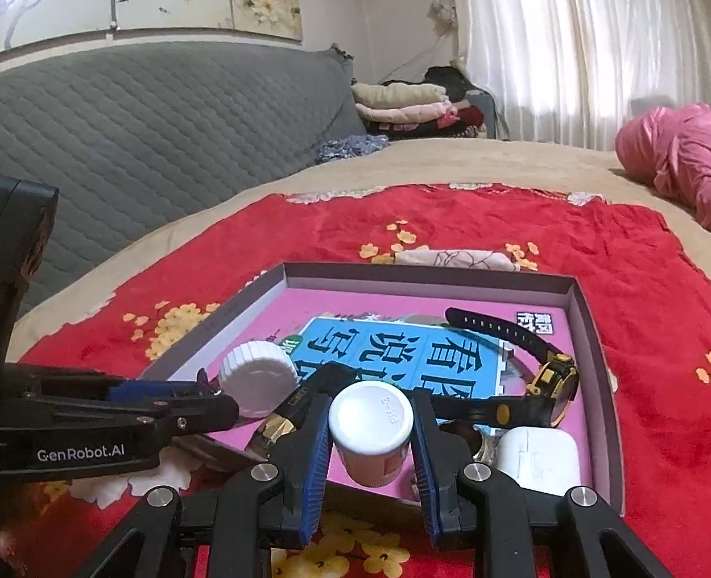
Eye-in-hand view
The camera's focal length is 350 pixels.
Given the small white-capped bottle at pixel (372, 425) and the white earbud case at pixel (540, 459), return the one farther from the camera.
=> The white earbud case
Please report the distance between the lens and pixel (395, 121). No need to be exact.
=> 177 centimetres
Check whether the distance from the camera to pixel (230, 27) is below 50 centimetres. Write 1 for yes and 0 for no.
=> 0
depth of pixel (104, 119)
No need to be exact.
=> 62 centimetres
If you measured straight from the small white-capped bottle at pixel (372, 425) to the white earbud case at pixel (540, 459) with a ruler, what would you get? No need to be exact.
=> 10 centimetres
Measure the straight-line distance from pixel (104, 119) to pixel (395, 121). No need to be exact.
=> 150 centimetres
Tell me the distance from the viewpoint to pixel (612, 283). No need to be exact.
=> 30 centimetres
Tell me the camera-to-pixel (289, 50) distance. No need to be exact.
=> 134 centimetres
